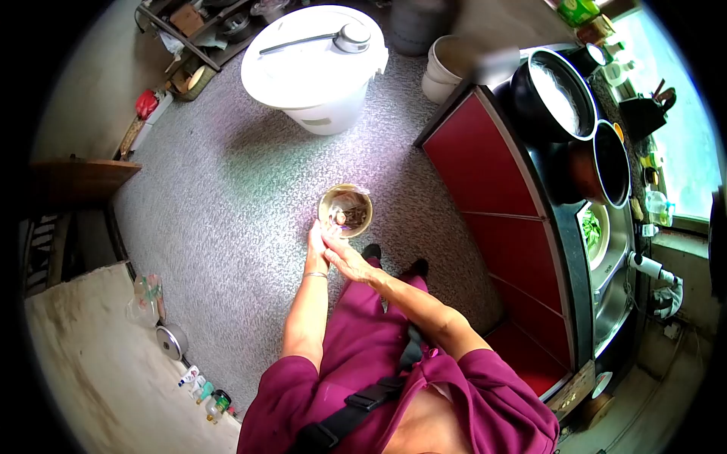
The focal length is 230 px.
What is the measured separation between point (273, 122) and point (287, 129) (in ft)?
0.391

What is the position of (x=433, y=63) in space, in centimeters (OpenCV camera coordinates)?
(27.2, -82.6, 80.6)

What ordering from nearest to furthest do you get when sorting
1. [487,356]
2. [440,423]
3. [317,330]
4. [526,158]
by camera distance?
[440,423]
[487,356]
[317,330]
[526,158]

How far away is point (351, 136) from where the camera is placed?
1195 millimetres

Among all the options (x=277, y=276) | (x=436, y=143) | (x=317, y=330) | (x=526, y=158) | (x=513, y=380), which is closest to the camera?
(x=513, y=380)

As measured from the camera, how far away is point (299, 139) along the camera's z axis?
1.194 meters

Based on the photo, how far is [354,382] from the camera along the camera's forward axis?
0.265 meters

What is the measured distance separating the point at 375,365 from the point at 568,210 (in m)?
0.616

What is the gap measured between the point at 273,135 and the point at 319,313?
3.854ft

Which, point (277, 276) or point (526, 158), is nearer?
point (526, 158)

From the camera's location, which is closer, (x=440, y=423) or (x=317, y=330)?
(x=440, y=423)

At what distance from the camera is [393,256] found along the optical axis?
1283 mm

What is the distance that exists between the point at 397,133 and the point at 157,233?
1.923m

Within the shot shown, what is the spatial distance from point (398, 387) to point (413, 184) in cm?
111.8

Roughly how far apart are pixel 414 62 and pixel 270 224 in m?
1.339

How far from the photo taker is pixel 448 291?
1.317m

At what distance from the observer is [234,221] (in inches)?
48.40

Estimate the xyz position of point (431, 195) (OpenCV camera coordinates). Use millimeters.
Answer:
(317, -261, 1247)

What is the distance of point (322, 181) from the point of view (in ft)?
4.003

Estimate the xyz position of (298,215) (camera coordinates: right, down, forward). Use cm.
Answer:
(-42.4, -14.7, 124.6)

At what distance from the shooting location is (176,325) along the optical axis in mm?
1316

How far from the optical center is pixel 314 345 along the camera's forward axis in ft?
1.211

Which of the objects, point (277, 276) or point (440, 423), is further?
point (277, 276)
